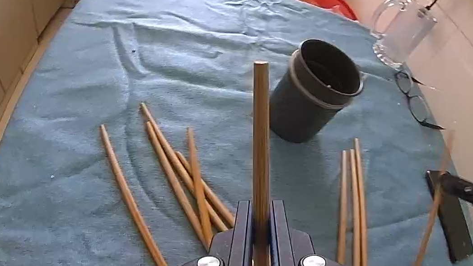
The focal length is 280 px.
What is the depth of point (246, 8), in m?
0.47
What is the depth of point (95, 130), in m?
0.25
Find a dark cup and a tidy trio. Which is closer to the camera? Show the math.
Dark cup: at (316, 90), depth ≈ 26.3 cm
Tidy trio: at (353, 197), depth ≈ 31.8 cm
Depths: 26.3 < 31.8
Answer: dark cup
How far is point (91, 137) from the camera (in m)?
0.24
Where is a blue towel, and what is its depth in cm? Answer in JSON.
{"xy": [82, 106], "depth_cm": 25.4}
